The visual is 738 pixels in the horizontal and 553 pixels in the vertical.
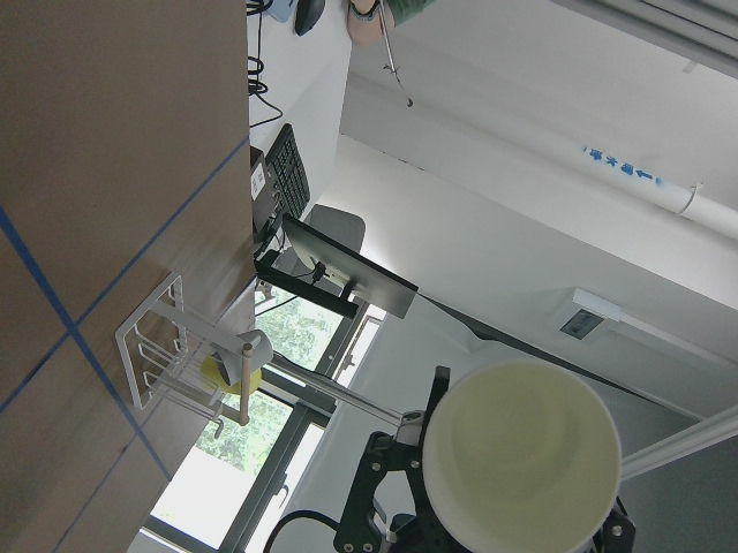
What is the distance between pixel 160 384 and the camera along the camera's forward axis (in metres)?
0.956

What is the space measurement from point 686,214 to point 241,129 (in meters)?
2.273

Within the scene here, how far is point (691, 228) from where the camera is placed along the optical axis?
248.4 centimetres

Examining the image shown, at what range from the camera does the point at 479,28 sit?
2550mm

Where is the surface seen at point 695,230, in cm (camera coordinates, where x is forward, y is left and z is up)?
(248.0, -151.3, 22.6)

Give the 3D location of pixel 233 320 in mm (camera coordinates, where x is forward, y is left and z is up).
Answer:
(1205, 306, -93)

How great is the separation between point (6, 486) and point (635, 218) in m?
2.533

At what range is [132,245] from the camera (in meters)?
0.674

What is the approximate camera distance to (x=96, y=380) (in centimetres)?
73.8

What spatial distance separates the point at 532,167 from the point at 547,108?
0.384m

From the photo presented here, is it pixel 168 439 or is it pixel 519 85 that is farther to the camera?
pixel 519 85

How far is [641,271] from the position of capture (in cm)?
235.4

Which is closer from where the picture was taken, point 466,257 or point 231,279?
point 231,279

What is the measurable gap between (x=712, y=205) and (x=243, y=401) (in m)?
2.344

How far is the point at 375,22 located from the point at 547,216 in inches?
53.70

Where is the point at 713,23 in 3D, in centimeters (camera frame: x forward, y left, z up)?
(46.0, -29.7, 22.2)

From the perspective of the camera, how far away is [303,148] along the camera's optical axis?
1467mm

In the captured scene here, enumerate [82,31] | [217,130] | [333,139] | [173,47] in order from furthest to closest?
[333,139]
[217,130]
[173,47]
[82,31]

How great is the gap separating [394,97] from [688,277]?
1.576 m

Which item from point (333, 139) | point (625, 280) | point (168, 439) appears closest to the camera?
point (168, 439)

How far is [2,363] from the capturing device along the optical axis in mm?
541

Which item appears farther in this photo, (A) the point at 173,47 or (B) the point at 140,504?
(B) the point at 140,504

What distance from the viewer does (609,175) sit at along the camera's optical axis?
242.7cm
